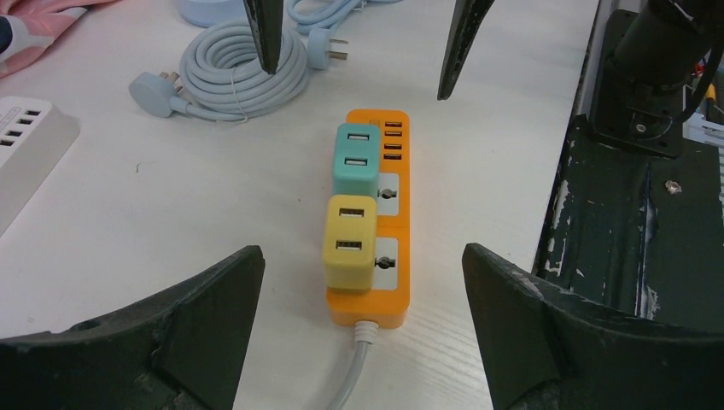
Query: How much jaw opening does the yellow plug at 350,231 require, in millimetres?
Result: 25 mm
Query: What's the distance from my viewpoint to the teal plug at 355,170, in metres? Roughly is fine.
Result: 0.20 m
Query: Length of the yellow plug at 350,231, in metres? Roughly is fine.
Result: 0.05 m
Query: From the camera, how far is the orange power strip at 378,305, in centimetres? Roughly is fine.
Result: 21 cm
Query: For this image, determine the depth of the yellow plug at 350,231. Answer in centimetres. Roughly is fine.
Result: 18 cm
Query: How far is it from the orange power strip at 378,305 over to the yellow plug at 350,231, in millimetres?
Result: 52 mm
